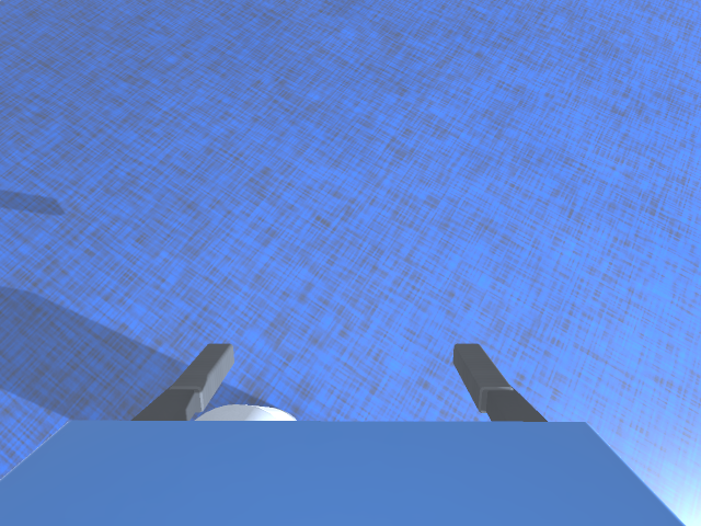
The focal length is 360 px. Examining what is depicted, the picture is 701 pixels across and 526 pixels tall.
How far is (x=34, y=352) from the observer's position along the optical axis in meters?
0.242

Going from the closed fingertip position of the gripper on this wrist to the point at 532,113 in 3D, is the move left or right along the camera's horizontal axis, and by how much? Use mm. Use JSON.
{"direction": "right", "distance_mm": 171}

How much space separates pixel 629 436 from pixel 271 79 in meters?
0.396

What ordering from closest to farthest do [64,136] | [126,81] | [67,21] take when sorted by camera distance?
1. [64,136]
2. [126,81]
3. [67,21]

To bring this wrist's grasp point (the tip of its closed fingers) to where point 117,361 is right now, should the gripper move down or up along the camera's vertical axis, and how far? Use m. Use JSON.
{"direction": "down", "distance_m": 0.033}

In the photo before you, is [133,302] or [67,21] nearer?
[133,302]

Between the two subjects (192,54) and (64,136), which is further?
(192,54)

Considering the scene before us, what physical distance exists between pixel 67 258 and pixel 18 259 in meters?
0.035

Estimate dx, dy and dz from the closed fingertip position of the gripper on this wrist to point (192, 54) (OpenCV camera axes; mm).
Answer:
(-150, -234, 223)

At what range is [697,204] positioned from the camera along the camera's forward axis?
30.5 centimetres

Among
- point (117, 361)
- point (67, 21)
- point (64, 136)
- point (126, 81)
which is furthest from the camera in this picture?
point (67, 21)

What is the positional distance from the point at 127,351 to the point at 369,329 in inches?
6.45

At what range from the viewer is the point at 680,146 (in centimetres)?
32.9

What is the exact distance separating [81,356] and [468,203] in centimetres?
30.2

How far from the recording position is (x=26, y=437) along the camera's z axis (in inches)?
8.79

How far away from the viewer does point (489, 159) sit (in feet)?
1.036

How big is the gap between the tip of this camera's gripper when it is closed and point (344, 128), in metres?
0.246

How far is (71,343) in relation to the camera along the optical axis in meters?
0.245

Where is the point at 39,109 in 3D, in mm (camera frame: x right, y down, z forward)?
(-273, -135, 321)

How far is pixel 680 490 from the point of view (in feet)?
0.734

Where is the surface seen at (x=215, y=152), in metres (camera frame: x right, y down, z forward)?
(-0.115, -0.093, 0.309)

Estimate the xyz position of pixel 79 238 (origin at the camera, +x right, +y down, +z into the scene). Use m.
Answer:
(-0.204, -0.019, 0.275)

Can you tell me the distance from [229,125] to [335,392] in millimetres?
242

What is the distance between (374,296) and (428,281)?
43 millimetres

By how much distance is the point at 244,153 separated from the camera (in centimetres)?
31.0

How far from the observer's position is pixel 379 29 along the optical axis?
375mm

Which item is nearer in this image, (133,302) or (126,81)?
(133,302)
